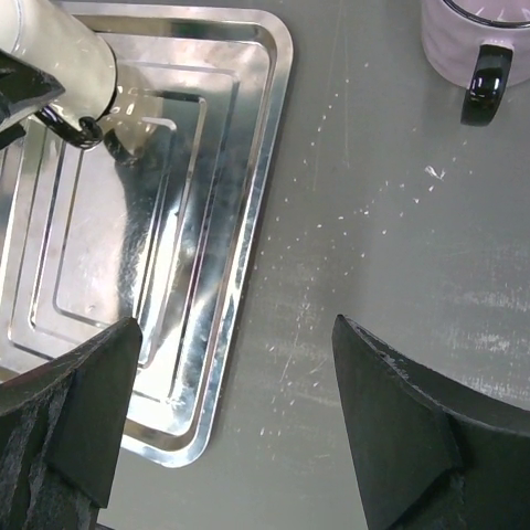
**Question:** To get the lilac mug more centred, should the arm rotate the camera a bit left?
**Answer:** no

**Question:** Which way should the camera pan to push the silver tray near (96, 236) out of the frame as quickly as possible: left or right?
**Answer:** right

**Question:** If this photo were flipped top-to-bottom, on which side would the lilac mug appear, left or right?
**Answer:** right

**Question:** Counting pixel columns from the left edge, does the silver tray near (96, 236) come before the middle column?
**Answer:** yes

